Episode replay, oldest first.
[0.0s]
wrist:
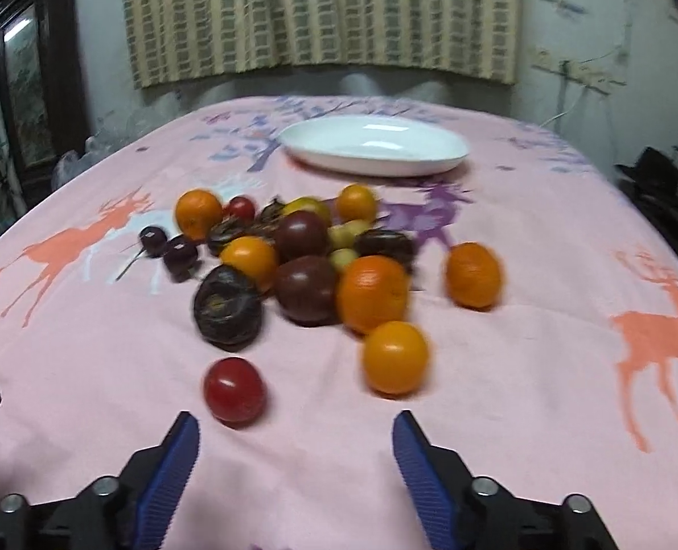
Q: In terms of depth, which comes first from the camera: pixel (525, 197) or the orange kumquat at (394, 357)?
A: The orange kumquat at (394, 357).
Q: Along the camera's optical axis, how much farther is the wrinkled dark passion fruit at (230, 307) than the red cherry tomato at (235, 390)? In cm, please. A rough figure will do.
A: Roughly 4 centimetres.
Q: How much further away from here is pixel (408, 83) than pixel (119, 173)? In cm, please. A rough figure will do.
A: Roughly 65 centimetres.
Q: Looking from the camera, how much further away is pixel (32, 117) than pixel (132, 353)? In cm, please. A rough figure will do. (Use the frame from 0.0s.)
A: Roughly 91 centimetres.
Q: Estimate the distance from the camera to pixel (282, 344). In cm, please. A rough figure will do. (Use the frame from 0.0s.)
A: Roughly 19 centimetres.
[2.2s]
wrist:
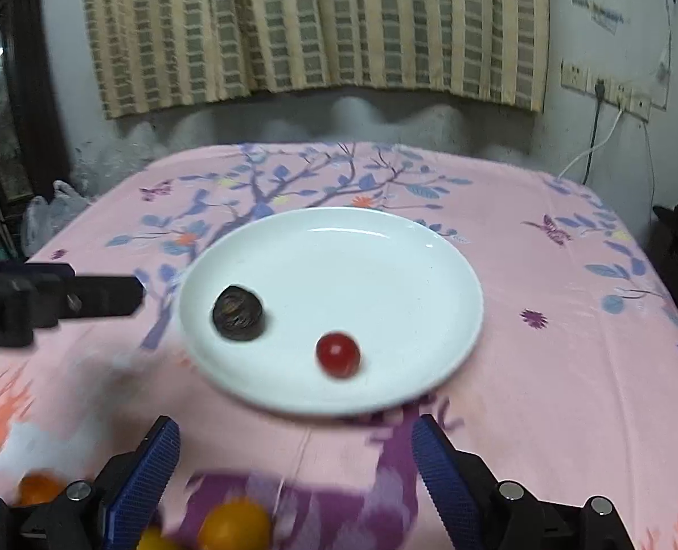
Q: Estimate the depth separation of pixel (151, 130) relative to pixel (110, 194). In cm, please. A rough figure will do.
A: Roughly 57 centimetres.
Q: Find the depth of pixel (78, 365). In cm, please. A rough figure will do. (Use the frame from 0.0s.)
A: Roughly 17 centimetres.
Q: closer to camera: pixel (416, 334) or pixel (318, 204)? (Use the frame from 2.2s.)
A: Pixel (416, 334).
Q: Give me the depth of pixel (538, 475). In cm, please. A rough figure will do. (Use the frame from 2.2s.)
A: Roughly 17 centimetres.
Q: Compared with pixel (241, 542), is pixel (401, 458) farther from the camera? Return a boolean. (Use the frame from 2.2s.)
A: True
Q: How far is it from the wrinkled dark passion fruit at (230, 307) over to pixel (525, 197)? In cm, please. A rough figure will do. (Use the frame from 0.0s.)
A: Roughly 36 centimetres.
